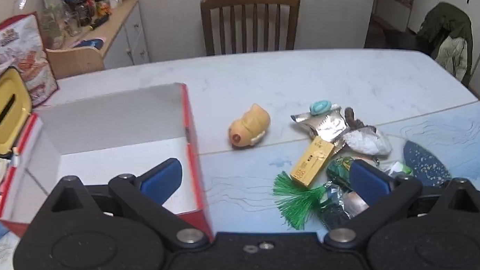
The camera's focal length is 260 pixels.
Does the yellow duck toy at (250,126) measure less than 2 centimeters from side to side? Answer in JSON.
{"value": false}

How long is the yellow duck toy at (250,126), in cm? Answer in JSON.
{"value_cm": 7.7}

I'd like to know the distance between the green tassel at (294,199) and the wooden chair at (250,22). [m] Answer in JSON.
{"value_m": 1.051}

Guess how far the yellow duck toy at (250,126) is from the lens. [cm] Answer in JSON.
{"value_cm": 39.8}

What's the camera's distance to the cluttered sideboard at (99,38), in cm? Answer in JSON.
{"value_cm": 70.1}

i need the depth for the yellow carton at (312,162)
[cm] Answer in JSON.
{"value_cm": 35.4}

